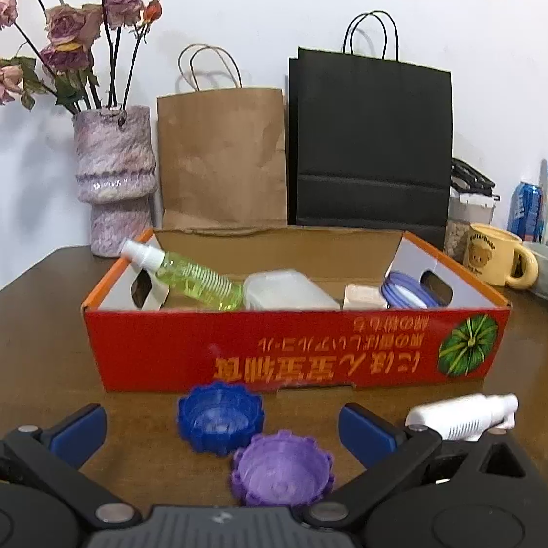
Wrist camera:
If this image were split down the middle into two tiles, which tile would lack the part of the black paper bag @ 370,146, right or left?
Left.
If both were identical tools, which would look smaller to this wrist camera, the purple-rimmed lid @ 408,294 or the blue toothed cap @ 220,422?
The purple-rimmed lid.
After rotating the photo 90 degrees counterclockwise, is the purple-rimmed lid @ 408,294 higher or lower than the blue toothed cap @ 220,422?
Higher.
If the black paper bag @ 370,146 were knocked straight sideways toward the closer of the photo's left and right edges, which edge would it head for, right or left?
Right.
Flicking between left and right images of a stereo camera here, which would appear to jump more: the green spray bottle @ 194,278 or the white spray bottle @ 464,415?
The white spray bottle.
